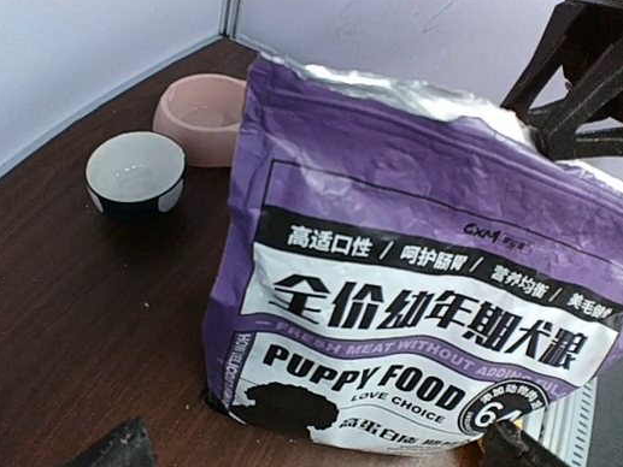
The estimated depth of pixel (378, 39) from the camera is sixty-seven centimetres.
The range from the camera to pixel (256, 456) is thirty-two centimetres.
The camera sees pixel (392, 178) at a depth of fifteen centimetres.
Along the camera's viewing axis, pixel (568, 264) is seventeen centimetres out.
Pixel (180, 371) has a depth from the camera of thirty-five centimetres.
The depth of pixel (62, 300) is thirty-six centimetres.
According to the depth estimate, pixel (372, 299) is eighteen centimetres from the camera.
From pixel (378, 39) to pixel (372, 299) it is sixty-two centimetres.
